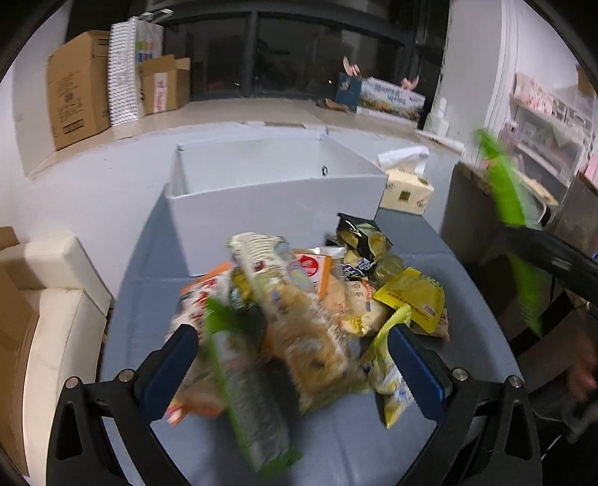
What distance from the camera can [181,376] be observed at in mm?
84

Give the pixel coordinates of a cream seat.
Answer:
(49, 318)

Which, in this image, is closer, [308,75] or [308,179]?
[308,179]

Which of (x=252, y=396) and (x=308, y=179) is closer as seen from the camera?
(x=252, y=396)

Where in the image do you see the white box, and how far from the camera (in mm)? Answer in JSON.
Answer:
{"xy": [277, 202], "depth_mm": 253}

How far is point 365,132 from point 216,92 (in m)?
0.706

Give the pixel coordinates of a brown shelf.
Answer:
[568,209]

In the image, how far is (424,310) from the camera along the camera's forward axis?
233 mm

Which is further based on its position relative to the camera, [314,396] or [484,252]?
[484,252]

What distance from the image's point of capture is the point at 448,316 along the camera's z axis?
275 millimetres

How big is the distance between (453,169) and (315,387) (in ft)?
2.553

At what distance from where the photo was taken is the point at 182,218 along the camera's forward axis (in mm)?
217

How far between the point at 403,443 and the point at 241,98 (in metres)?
1.077

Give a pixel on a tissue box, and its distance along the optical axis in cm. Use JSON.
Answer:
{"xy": [407, 189], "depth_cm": 41.5}

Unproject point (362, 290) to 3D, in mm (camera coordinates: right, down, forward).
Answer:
(83, 38, 271)

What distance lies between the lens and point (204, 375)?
0.479ft

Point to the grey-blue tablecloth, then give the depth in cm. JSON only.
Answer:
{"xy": [150, 299], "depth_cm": 24.6}

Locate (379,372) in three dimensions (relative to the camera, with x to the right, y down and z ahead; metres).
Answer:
(0.076, 0.102, 0.178)

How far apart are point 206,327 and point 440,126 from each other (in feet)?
3.088

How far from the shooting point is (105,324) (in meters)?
0.620

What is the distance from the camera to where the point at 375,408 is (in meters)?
0.188

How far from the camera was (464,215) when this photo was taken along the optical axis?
0.749 meters
